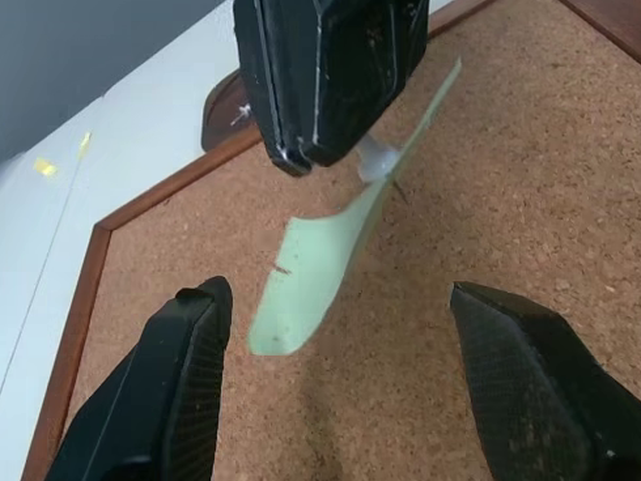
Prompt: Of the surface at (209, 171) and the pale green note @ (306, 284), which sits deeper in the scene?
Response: In this photo, of the surface at (209, 171) and the pale green note @ (306, 284), the more distant one is the surface at (209, 171).

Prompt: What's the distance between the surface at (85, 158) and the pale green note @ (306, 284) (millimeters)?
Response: The 3D distance between the surface at (85, 158) and the pale green note @ (306, 284) comes to 354 mm.

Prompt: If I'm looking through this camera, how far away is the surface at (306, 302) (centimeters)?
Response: The distance between the lens and the surface at (306, 302) is 18.5 cm.

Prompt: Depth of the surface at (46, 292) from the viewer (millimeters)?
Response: The surface at (46, 292) is at a depth of 337 mm.

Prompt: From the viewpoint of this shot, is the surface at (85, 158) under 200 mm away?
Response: No

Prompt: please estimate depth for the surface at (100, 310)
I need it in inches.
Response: The camera is separated from the surface at (100, 310) by 10.3 in.

